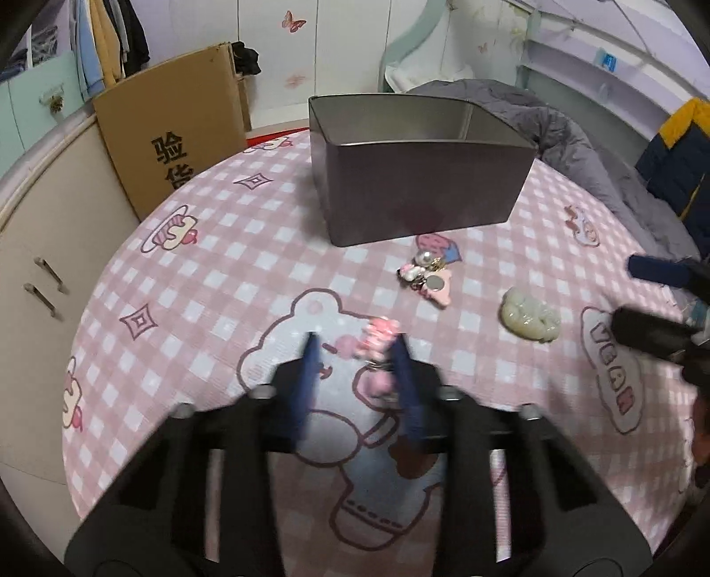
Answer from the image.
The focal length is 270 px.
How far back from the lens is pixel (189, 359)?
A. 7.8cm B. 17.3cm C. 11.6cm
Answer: C
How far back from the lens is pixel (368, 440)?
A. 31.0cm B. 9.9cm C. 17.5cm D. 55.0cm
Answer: B
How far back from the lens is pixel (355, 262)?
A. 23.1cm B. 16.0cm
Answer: B
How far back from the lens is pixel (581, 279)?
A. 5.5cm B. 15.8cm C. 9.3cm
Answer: B
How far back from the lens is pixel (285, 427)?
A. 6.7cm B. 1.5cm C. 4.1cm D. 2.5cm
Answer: A
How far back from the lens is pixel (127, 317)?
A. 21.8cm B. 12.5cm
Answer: B
